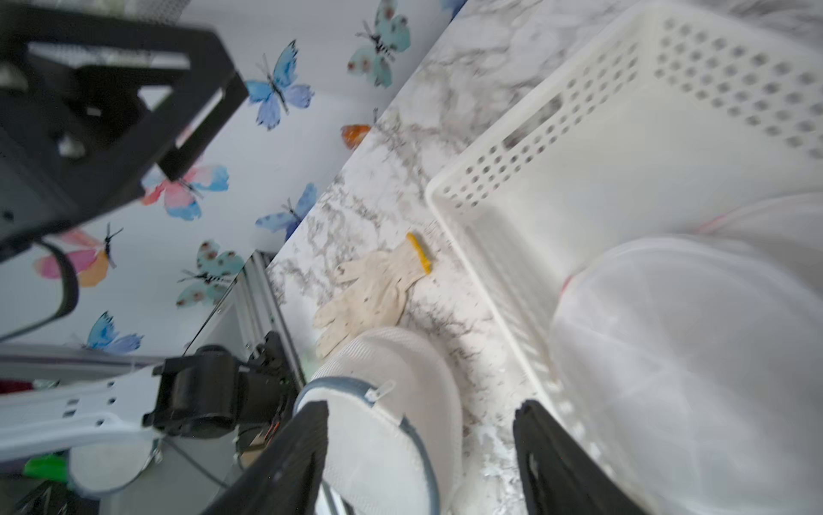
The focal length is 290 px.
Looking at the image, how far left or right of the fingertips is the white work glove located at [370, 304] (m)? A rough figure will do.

0.06 meters left.

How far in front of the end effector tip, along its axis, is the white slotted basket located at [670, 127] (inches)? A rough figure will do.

9 inches.

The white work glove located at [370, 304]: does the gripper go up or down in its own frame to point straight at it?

Down.

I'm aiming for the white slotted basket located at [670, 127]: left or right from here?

Right.

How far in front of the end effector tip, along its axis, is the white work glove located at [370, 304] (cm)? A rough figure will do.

26 centimeters.

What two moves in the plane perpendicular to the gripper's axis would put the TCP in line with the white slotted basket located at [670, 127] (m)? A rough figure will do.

0.24 meters right / 0.07 meters up.

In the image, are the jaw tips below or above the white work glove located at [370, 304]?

Below.

